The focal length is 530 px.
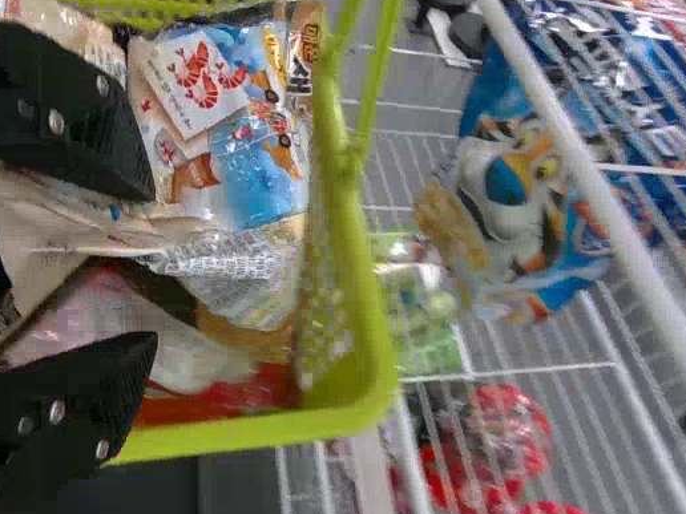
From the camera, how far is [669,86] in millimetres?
405

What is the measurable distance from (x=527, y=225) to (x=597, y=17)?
0.181 m

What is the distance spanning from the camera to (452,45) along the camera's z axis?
2.170m

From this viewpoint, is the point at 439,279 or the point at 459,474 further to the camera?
the point at 439,279

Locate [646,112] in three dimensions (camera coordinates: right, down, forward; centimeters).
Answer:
(23.2, -11.1, 40.1)

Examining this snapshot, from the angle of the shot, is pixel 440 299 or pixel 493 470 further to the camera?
pixel 440 299

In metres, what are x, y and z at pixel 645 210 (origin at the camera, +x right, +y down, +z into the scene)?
(0.228, -0.035, 0.395)

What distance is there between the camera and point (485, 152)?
1.642ft

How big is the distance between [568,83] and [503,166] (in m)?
0.087

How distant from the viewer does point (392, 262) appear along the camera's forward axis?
83.2 cm

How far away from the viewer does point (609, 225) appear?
23.1 cm

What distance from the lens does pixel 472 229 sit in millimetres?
510

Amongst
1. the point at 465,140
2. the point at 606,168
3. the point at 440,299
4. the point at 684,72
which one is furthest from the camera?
the point at 440,299

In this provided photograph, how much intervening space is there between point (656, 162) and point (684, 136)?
1.21 inches

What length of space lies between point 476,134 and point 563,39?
4.42 inches

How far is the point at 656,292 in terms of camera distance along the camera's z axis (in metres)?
0.208

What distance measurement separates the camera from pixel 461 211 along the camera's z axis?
0.522m

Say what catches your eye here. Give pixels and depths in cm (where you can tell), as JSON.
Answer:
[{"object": "white rack", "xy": [561, 128], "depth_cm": 25.7}, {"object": "green basket", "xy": [355, 400]}]
